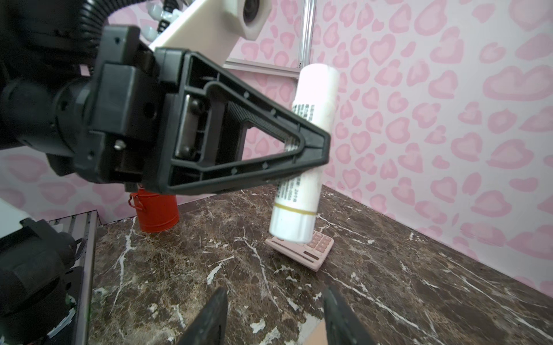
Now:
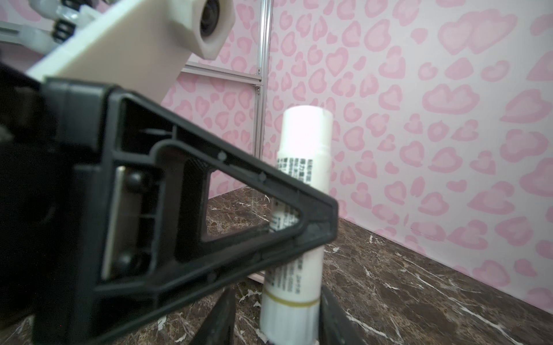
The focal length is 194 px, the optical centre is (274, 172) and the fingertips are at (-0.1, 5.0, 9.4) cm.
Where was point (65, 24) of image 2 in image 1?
[164, 22]
